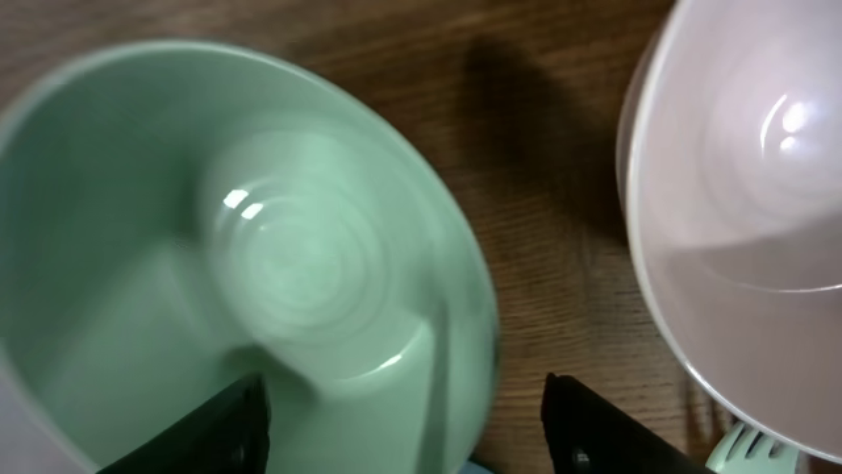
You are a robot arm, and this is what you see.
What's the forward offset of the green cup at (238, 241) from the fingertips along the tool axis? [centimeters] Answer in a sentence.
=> For the fingertips to be even with the green cup at (238, 241), the arm must advance 5 centimeters.
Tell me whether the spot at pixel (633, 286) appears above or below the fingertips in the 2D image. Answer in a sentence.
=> The spot at pixel (633, 286) appears above the fingertips in the 2D image.
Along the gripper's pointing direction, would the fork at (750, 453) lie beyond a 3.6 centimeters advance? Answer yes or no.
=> No
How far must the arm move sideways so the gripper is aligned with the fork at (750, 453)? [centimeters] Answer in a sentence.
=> To be in line with the fork at (750, 453), the fingertips should slide 10 centimeters to the right.
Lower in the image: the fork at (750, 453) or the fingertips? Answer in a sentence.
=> The fork at (750, 453) is lower in the image.
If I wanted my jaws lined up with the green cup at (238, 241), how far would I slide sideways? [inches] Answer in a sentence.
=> The lateral shift required before the jaws line up with the green cup at (238, 241) is 2 inches to the left.
